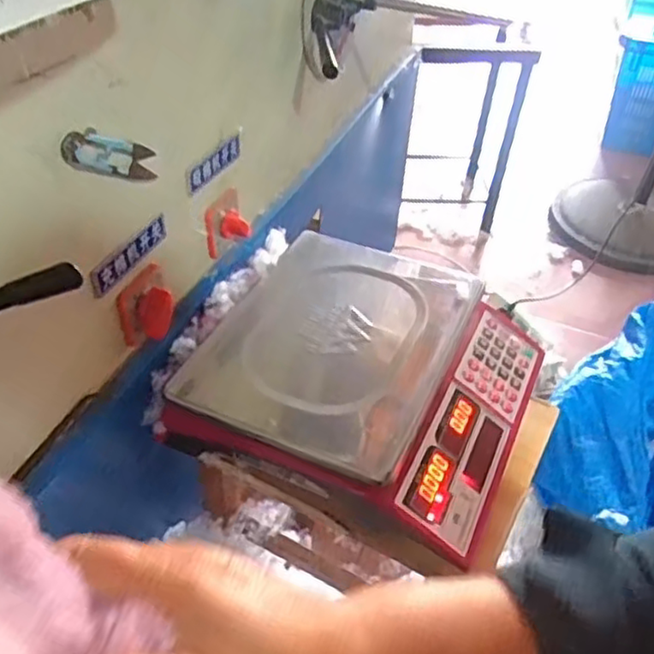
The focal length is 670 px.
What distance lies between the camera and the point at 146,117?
1.801 ft

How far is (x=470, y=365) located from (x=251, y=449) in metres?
0.244

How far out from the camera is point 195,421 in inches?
24.19

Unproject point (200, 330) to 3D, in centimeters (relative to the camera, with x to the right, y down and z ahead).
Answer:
(-12.8, 0.4, 68.0)

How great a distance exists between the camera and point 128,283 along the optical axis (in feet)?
1.946

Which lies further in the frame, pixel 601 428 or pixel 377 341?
pixel 601 428

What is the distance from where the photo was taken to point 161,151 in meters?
0.582

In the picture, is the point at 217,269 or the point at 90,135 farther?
the point at 217,269

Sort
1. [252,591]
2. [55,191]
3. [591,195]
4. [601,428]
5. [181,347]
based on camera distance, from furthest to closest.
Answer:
[591,195] > [601,428] > [181,347] > [55,191] > [252,591]

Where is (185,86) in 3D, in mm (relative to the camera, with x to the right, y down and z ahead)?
(-125, -213, 593)

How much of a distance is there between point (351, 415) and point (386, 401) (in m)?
0.038

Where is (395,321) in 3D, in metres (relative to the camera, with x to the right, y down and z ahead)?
(0.069, -0.006, 0.682)

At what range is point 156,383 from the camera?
2.096 feet

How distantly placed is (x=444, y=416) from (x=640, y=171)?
1.626m

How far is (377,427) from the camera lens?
0.588 metres

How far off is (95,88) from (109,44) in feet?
0.107

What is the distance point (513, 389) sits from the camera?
70.6 cm

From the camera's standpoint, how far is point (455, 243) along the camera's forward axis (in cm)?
170.1

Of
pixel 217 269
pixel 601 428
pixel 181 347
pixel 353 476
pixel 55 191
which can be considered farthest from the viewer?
pixel 601 428

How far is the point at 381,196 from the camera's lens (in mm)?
1565

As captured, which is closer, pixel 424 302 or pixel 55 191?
pixel 55 191

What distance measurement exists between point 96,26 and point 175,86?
11.8 cm

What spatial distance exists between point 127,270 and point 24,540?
41.0 cm
